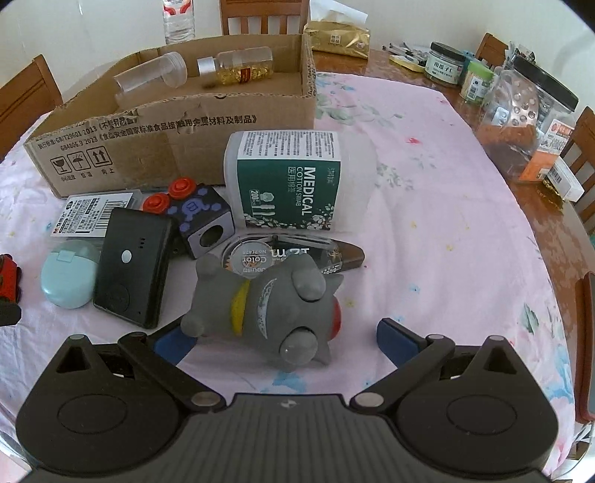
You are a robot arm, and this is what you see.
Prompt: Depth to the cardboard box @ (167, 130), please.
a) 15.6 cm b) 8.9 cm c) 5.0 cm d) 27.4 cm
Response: a

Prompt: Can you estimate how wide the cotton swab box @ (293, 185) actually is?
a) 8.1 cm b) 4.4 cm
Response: a

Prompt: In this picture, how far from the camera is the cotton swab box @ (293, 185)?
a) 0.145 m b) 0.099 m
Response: a

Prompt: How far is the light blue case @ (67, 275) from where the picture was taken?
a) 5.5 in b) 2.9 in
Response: a

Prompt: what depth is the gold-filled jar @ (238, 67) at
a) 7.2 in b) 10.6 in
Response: b

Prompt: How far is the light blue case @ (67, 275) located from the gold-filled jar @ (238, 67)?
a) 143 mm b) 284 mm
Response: b

